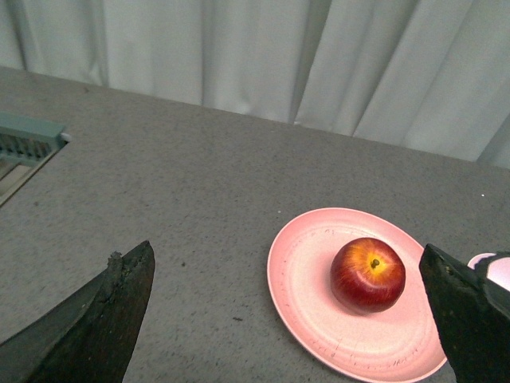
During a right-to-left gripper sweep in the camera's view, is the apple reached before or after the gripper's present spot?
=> before
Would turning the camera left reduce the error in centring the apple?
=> no
